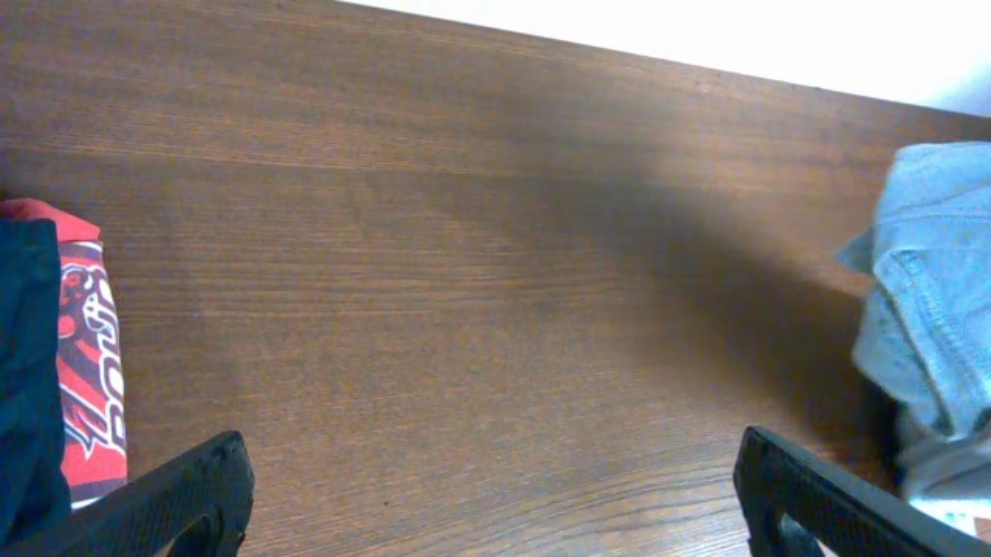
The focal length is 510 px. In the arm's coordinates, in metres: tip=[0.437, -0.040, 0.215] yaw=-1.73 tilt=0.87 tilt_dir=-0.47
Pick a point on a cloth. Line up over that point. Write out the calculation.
Cloth: pixel (90, 378)
Going straight down, the gripper lands at: (361, 463)
Gap right in the picture ≈ -0.132 m
Gap up in the picture ≈ 0.034 m
Picture right, in the arm's axes = (cos(yaw), sin(yaw)) = (cos(-1.73), sin(-1.73)) = (-0.159, -0.987)
Picture up, in the arm's axes = (-sin(yaw), cos(yaw)) = (0.987, -0.159)
Move = gap right × picture right + gap up × picture up = -0.132 × (-0.159, -0.987) + 0.034 × (0.987, -0.159) = (0.055, 0.125) m
New position = tip + move = (0.437, -0.040) + (0.055, 0.125) = (0.492, 0.085) m
Length of the move = √(0.055² + 0.125²) = 0.137 m
Lined up before moving (within 0.02 m)? 0.137 ≥ 0.02, so no
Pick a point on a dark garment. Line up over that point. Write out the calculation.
Dark garment: pixel (33, 435)
Going straight down, the gripper lands at: (361, 463)
Gap right in the picture ≈ -0.133 m
Gap up in the picture ≈ 0.008 m
Picture right, in the arm's axes = (cos(yaw), sin(yaw)) = (cos(-1.73), sin(-1.73)) = (-0.159, -0.987)
Picture up, in the arm's axes = (-sin(yaw), cos(yaw)) = (0.987, -0.159)
Move = gap right × picture right + gap up × picture up = -0.133 × (-0.159, -0.987) + 0.008 × (0.987, -0.159) = (0.029, 0.130) m
New position = tip + move = (0.437, -0.040) + (0.029, 0.130) = (0.466, 0.090) m
Length of the move = √(0.029² + 0.130²) = 0.133 m
Lined up before moving (within 0.02 m)? 0.133 ≥ 0.02, so no
